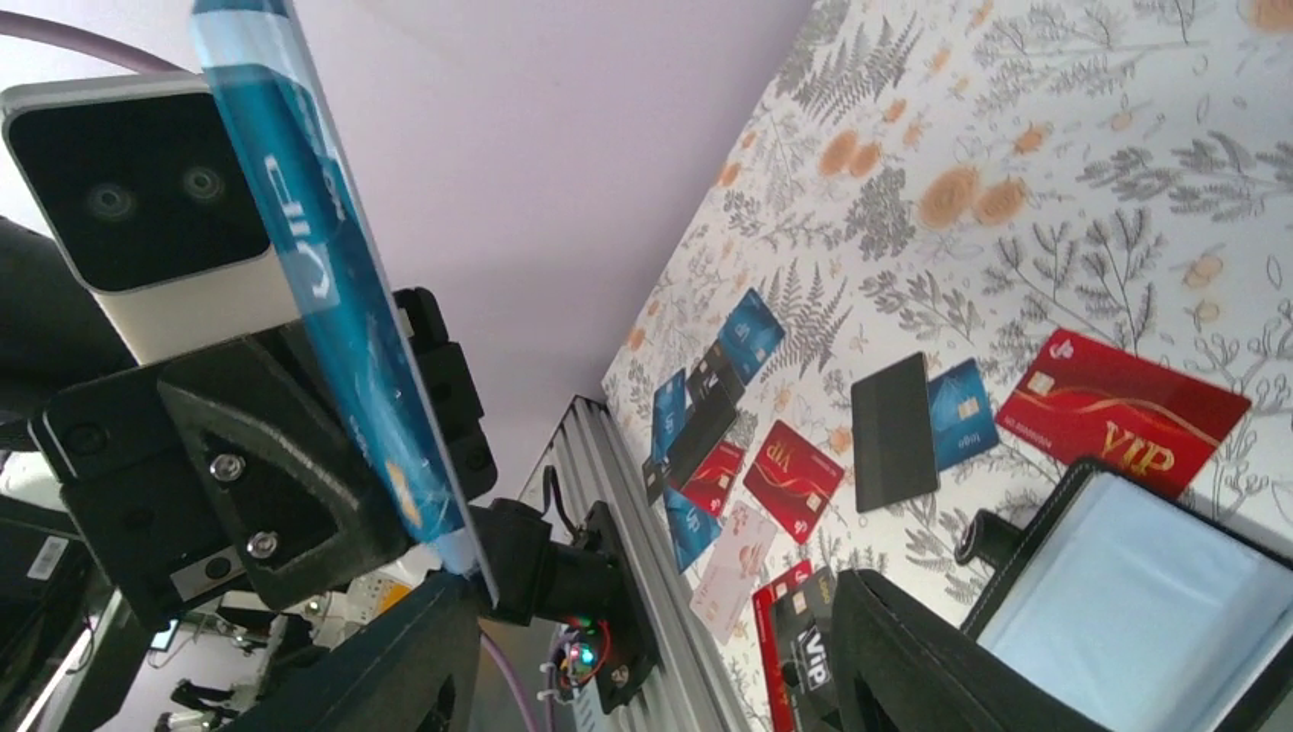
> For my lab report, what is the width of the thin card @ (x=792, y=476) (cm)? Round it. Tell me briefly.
I'd say 5 cm.
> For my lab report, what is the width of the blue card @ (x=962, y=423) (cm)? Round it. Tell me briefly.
I'd say 3 cm.
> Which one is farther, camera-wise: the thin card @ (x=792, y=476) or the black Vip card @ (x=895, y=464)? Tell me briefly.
The thin card lies farther out.
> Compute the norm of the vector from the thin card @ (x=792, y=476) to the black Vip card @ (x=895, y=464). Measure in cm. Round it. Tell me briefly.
I'd say 8 cm.
